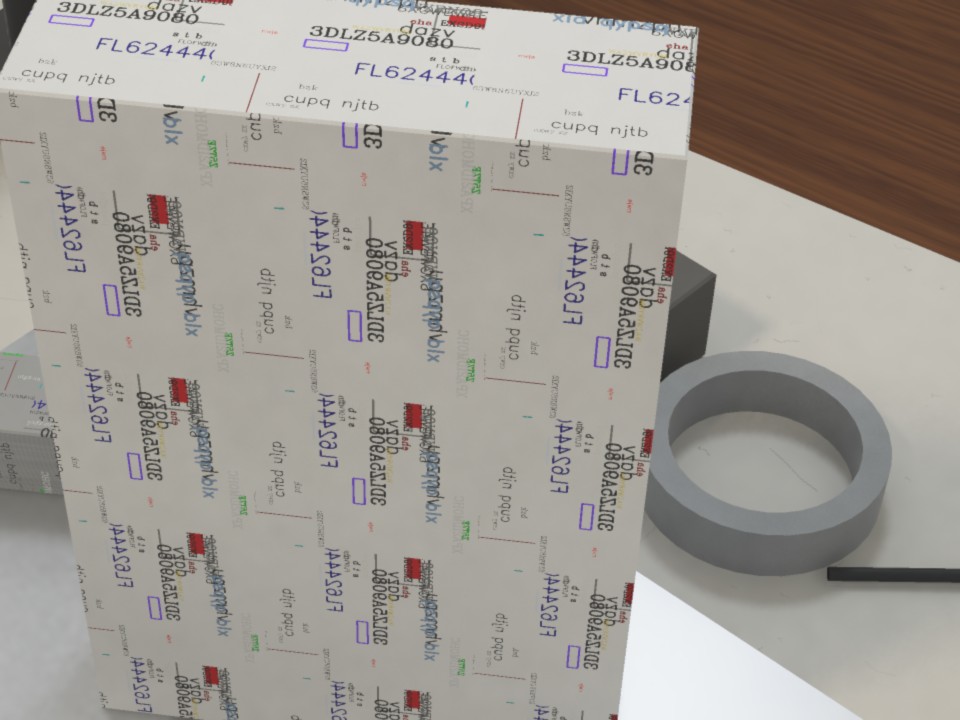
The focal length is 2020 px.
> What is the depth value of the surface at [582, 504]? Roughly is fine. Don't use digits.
sixty-one centimetres
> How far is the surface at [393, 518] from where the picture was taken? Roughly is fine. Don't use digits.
sixty-three centimetres
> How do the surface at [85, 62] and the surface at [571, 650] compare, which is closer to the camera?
the surface at [85, 62]
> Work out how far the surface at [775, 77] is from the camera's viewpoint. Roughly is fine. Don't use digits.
two hundred three centimetres
